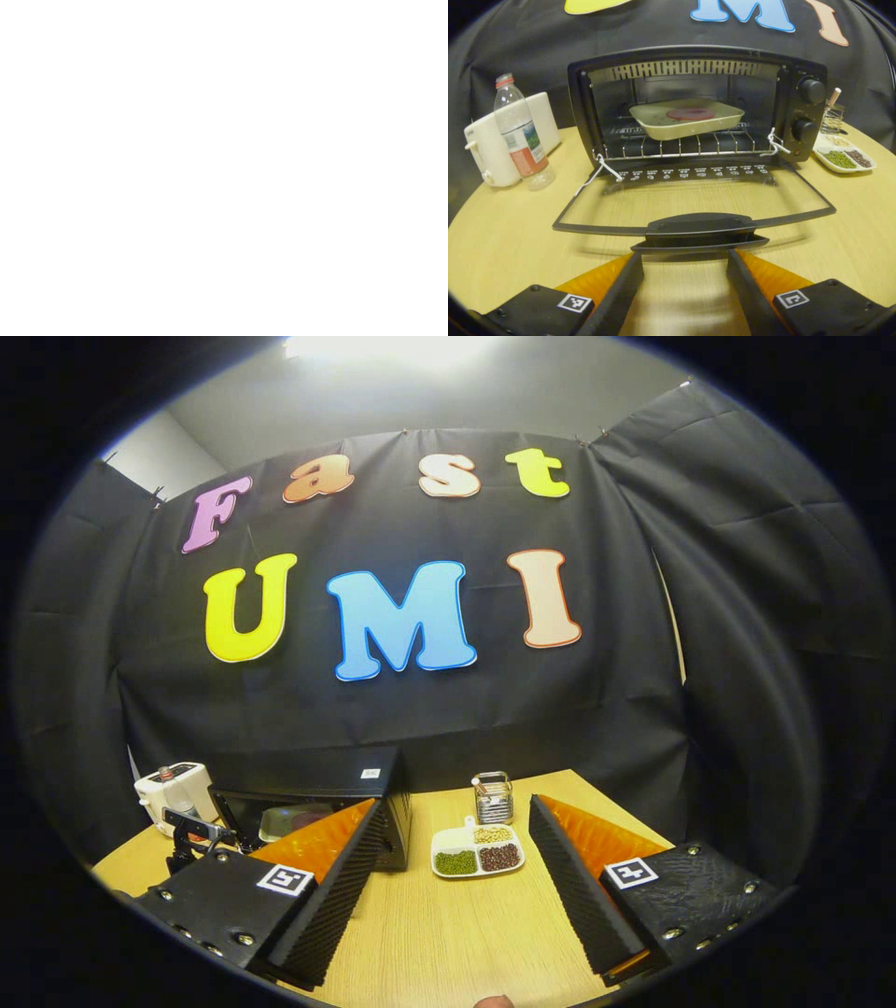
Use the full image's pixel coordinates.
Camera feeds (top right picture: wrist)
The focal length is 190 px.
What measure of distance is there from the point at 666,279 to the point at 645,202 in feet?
0.396

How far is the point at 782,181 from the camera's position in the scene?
9.53 inches

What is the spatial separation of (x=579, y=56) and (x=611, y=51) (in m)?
0.106

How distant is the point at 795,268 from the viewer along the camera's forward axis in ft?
0.422

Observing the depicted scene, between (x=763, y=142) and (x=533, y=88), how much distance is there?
0.692 metres

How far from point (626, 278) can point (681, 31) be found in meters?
0.622

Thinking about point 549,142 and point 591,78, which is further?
point 549,142

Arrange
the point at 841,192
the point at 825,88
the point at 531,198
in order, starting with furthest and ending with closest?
1. the point at 531,198
2. the point at 841,192
3. the point at 825,88

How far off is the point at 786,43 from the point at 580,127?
677 mm

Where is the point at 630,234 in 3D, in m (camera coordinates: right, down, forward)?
(-0.035, 0.062, 0.143)

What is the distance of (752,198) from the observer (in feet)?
0.739

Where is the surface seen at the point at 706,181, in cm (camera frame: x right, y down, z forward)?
(4.9, 2.3, 26.5)

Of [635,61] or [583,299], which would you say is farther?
[635,61]

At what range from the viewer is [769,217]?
7.50 inches

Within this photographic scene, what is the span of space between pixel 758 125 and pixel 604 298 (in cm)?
31.2

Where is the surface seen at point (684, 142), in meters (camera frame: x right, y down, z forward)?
(0.018, -0.040, 0.267)

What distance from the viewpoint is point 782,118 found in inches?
8.75

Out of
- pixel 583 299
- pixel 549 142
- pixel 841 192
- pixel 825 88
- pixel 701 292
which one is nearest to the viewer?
pixel 583 299

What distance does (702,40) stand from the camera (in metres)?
0.431

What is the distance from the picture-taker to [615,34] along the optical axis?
0.408 metres

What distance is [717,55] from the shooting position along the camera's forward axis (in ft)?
0.553

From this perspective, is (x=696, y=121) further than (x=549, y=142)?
No

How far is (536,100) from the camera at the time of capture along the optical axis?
1.045ft
